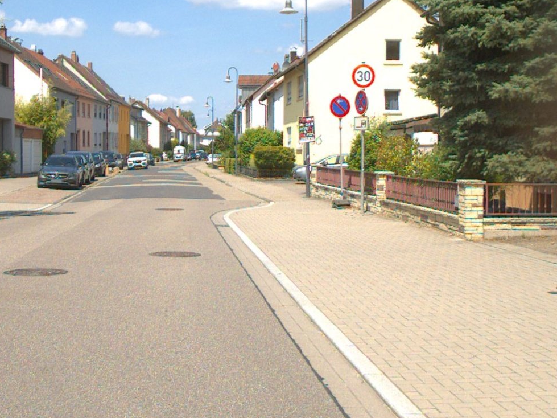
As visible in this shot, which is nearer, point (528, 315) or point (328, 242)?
point (528, 315)

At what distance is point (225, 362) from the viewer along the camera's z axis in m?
7.06

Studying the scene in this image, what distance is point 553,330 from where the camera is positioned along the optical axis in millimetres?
8087

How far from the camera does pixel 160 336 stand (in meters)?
7.90

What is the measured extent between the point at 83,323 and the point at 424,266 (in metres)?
5.66

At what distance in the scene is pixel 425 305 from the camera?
9551mm

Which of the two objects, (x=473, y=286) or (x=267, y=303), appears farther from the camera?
(x=473, y=286)

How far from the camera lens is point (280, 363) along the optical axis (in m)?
6.97

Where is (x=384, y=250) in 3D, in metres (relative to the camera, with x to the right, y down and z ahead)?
(1.65, 0.61, 14.72)

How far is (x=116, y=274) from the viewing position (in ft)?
38.2

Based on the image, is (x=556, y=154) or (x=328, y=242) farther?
(x=556, y=154)

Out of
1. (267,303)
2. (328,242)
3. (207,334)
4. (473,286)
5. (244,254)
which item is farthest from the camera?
(328,242)

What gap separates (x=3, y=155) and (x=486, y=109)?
1538 inches

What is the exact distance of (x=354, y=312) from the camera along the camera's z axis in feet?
29.9

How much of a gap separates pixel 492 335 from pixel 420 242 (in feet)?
26.5

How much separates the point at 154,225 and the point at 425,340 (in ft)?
42.0

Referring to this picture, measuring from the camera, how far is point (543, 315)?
8.79 m

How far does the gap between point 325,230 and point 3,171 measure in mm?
40124

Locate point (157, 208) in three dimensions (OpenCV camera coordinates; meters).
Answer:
(-3.42, 0.00, 25.92)

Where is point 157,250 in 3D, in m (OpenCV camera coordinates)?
(-1.96, 0.64, 14.80)

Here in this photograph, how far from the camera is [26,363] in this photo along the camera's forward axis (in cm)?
679

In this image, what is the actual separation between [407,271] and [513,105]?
6903mm

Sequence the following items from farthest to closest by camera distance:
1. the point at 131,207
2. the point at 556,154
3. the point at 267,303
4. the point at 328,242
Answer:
the point at 131,207 > the point at 556,154 > the point at 328,242 > the point at 267,303
